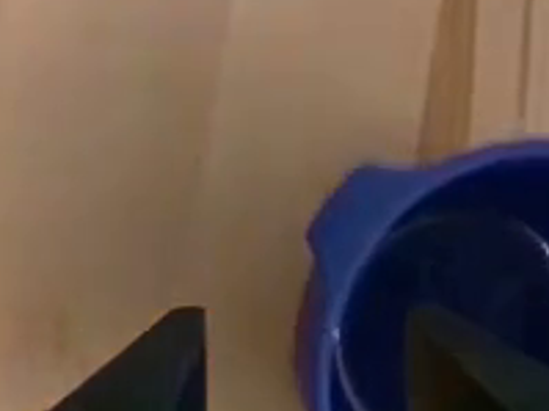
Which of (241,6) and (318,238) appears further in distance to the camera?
(241,6)

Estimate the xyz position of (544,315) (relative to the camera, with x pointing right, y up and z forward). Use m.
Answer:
(0.055, -0.022, 0.185)

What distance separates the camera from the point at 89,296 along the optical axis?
0.594 ft

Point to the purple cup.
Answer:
(547, 340)

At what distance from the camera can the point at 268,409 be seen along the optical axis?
0.610 feet

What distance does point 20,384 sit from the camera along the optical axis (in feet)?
0.59

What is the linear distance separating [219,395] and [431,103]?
0.08 meters

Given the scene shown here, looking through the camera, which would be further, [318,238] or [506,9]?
[506,9]

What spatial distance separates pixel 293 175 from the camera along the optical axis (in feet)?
0.61

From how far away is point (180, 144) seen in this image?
18.4 cm

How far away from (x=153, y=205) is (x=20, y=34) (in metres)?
0.04

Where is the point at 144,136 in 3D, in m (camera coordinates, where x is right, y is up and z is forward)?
(-0.027, 0.014, 0.183)

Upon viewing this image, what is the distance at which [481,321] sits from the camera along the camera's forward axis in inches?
7.30

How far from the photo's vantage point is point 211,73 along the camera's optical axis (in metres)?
0.18

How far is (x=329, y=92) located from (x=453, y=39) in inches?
1.16

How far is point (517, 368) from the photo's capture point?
3.44 inches

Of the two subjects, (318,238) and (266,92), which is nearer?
(318,238)

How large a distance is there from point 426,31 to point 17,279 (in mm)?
100
